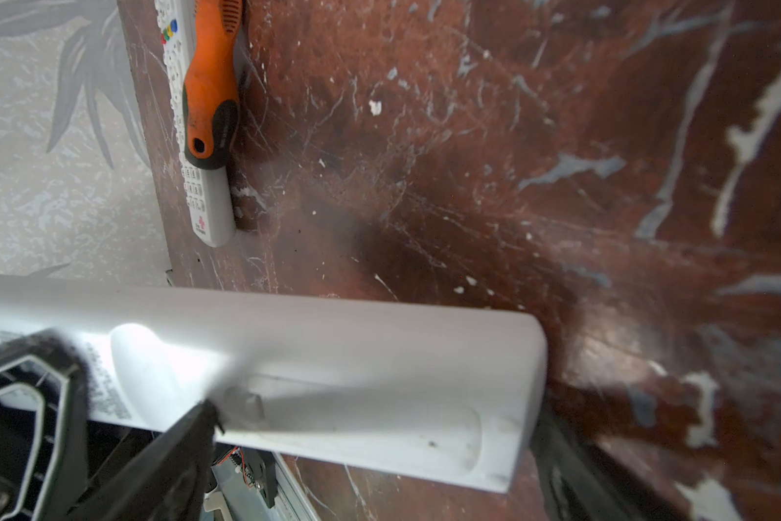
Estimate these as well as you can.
- Using a heat-style depth colormap where near is light and far is dark, would the orange-handled screwdriver at pixel x=210, y=71 or the remote at pixel x=316, y=370 be the lighter patch? Answer the orange-handled screwdriver at pixel x=210, y=71 or the remote at pixel x=316, y=370. Answer in JSON.
- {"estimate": "the remote"}
- Printing this photo line by line beginning at the top, would the remote at pixel x=316, y=370 start printing earlier than the orange-handled screwdriver at pixel x=210, y=71? Answer in JSON.
- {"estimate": "no"}
- A helper must lay a rope straight from the camera to one object. Which requires the longest rope, the remote at pixel x=316, y=370 or the orange-handled screwdriver at pixel x=210, y=71? Answer in JSON.
- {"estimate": "the orange-handled screwdriver"}
- If each object's y is its pixel distance from the top edge of the image, which is nearer zero, the remote at pixel x=316, y=370 or the orange-handled screwdriver at pixel x=210, y=71? Answer in JSON.
- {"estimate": "the orange-handled screwdriver"}
